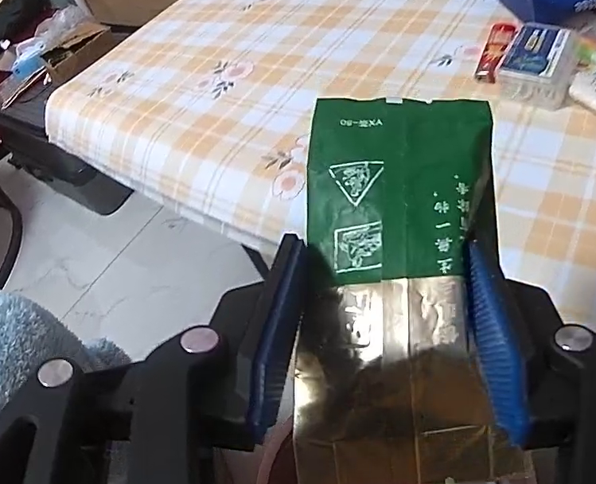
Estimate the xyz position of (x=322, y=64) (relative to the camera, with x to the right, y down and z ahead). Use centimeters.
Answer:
(2.2, -16.9, 44.8)

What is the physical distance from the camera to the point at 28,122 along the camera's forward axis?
1128 mm

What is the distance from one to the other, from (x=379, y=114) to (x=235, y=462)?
0.754 metres

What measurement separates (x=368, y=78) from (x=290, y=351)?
0.357m

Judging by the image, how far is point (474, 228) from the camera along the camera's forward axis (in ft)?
0.386

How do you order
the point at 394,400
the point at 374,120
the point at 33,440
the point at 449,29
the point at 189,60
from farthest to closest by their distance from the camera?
the point at 189,60 > the point at 449,29 > the point at 374,120 > the point at 394,400 > the point at 33,440

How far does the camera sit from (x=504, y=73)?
12.55 inches

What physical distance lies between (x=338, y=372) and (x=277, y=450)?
40.3 cm

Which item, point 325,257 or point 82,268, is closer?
point 325,257

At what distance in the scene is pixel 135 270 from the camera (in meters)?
1.091

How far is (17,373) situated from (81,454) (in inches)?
13.50

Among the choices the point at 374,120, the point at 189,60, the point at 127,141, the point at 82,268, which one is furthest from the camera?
the point at 82,268

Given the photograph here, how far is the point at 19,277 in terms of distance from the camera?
121.6 centimetres

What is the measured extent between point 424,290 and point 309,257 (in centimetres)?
3.0

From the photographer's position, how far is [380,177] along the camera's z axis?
127mm

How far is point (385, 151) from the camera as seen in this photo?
0.428ft

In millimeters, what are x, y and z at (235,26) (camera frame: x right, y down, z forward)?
(-85, -263, 568)

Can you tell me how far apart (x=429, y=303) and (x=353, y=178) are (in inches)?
1.54

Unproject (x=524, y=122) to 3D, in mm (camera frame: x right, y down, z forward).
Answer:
(162, -82, 318)

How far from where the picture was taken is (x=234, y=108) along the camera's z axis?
0.447 meters

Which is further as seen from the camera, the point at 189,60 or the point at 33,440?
the point at 189,60

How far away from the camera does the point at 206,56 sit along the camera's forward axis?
537 mm

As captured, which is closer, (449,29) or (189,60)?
(449,29)
